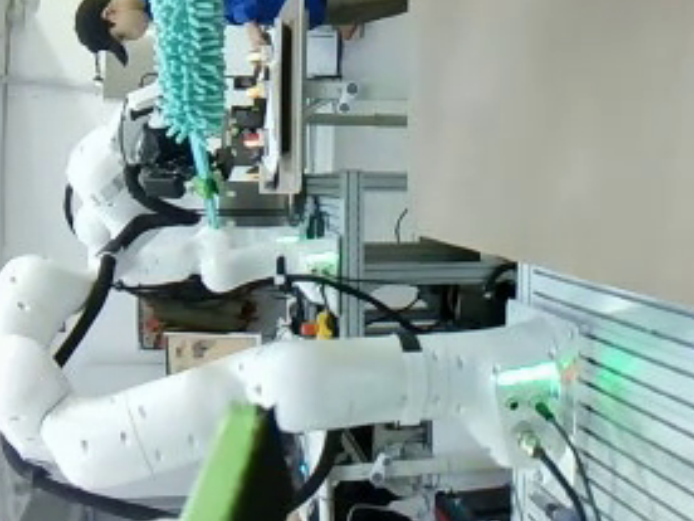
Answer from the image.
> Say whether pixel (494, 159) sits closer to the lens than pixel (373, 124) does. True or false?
True
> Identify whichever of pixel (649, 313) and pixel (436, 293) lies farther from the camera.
Pixel (436, 293)
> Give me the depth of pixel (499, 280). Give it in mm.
Roughly 2589 mm
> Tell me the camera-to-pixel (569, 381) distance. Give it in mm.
Roughly 1084 mm
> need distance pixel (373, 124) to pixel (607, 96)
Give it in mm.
Roughly 2654 mm
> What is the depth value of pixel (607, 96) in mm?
Roughly 698 mm
